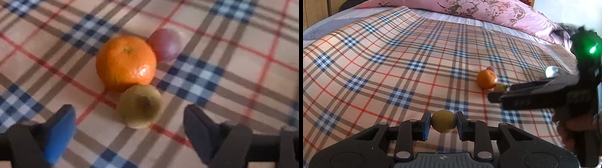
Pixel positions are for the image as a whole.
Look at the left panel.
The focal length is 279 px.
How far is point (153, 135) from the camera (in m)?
0.175
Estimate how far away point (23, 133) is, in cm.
8.0
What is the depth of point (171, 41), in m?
0.211
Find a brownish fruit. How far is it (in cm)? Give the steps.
Location: (140, 111)
Edges: (117, 114), (161, 97)
Size in pixels = sqrt((161 - 117)^2 + (114 - 97)^2) = 47 px
True size: about 3.0 cm
Distance from the camera = focal length * true size / size in pixels = 279 * 3.0 / 47 = 17.8 cm
